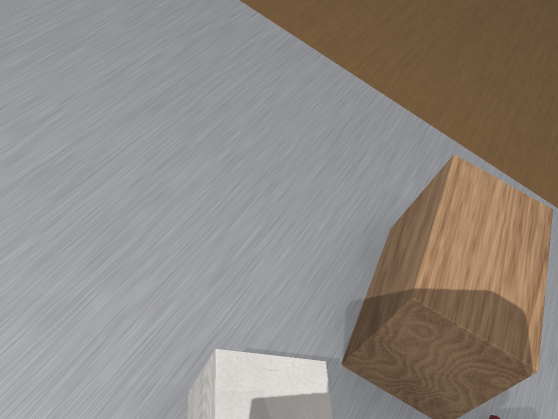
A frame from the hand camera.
1. Kindly provide the distance between the surface at (x=112, y=386) and the block near (x=256, y=391).
a. 62 mm b. 33 mm
a
2. distance camera the block near (x=256, y=391)
a. 138 mm b. 200 mm
b
3. Of the surface at (x=213, y=41) and the surface at (x=379, y=392), is the latter farther from the camera?
a. No b. Yes
a
4. Depth check: which is nearer the camera, the surface at (x=399, y=12) or the surface at (x=104, y=400)?
a. the surface at (x=399, y=12) b. the surface at (x=104, y=400)
b
5. How far does the camera sit from the surface at (x=112, y=386)?
a. 109 mm b. 225 mm
b
6. what is distance of the surface at (x=268, y=202) to the camera
a. 720 mm b. 312 mm c. 474 mm
b
7. How much is the distance from the surface at (x=399, y=12) to the surface at (x=379, y=392)?
a. 1463 mm b. 859 mm c. 2490 mm
c
